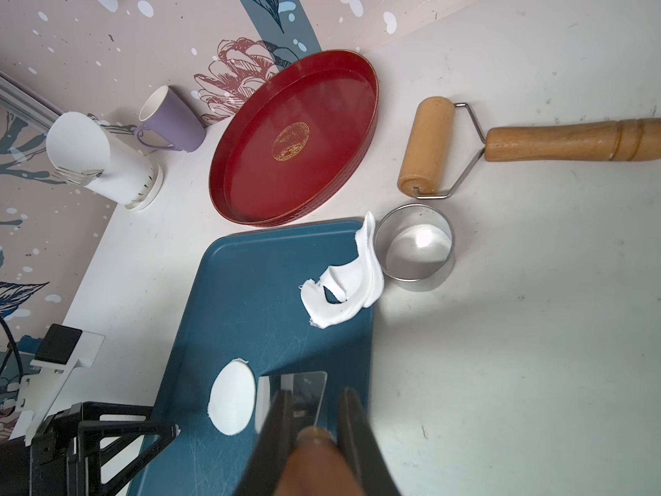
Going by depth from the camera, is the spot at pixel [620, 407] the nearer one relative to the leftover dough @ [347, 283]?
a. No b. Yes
b
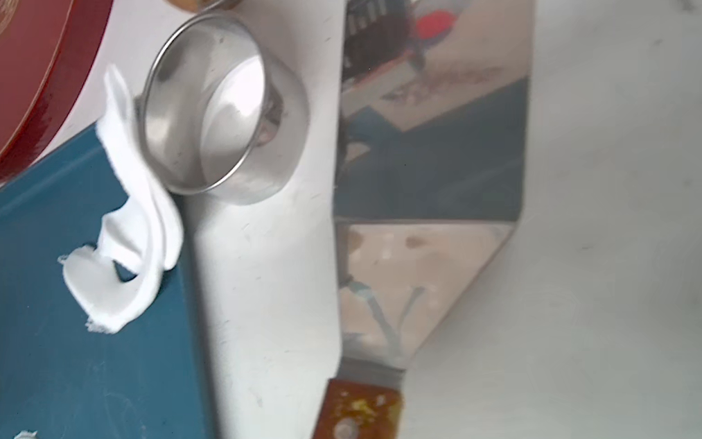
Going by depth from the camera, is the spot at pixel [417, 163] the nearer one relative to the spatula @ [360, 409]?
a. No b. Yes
a
